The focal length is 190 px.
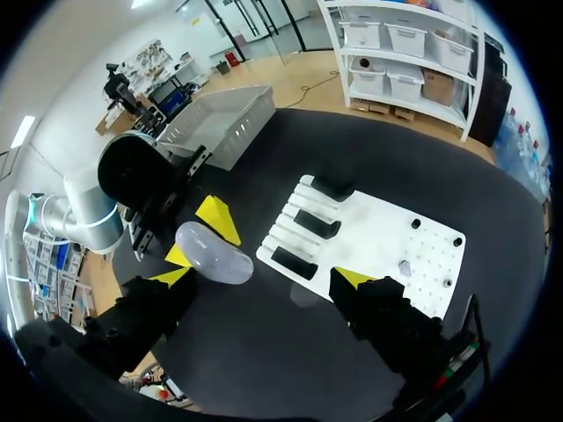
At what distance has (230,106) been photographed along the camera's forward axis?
0.535 meters

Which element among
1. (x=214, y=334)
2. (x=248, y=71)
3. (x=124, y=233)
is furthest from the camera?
(x=248, y=71)

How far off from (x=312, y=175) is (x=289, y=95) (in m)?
1.989

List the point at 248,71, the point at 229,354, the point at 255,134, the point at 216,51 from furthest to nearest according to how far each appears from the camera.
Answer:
the point at 216,51 > the point at 248,71 > the point at 255,134 > the point at 229,354

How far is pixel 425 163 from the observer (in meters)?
0.233

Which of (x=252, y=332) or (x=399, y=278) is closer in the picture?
(x=399, y=278)

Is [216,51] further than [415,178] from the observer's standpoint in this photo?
Yes

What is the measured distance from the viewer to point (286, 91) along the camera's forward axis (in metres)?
1.950

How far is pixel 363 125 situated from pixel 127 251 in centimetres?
69.4

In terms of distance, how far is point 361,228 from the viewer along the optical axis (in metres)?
0.233

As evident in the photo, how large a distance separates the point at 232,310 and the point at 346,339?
6.77 inches

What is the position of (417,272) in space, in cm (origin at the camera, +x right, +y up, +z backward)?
(19.0, -8.7, -17.2)

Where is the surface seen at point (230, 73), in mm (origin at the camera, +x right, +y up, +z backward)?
(-860, 2833, -3203)

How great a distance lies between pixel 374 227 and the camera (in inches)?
8.90

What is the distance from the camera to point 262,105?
15.67 inches

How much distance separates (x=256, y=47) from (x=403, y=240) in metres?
4.432

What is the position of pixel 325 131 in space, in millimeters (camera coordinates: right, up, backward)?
(115, 152, -351)

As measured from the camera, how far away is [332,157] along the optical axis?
0.314 metres

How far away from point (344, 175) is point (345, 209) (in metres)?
0.067

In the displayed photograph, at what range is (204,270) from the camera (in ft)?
0.337

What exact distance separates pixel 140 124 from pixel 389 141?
2.638m

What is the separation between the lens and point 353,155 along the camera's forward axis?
30.0cm

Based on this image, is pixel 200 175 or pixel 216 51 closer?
pixel 200 175
